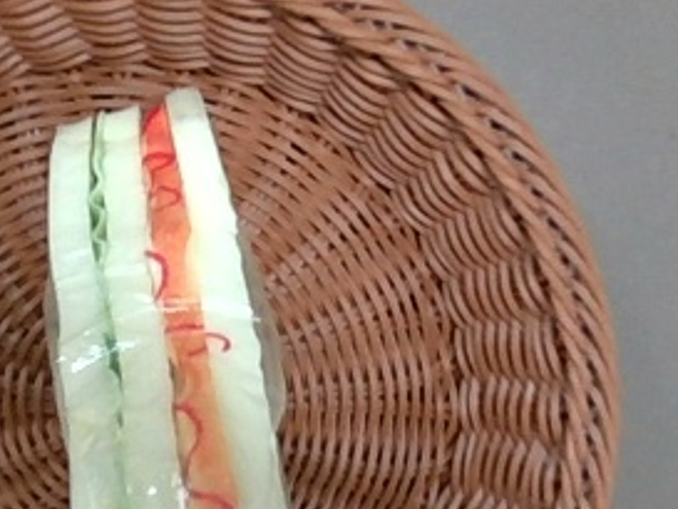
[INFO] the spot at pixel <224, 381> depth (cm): 22
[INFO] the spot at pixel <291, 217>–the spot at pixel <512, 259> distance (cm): 7
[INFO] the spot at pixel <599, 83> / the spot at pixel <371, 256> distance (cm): 10
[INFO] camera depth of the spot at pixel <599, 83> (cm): 34
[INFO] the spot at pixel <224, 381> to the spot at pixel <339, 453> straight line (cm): 11
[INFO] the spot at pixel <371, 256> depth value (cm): 32
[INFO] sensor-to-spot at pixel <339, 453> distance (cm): 32
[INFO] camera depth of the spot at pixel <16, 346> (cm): 30
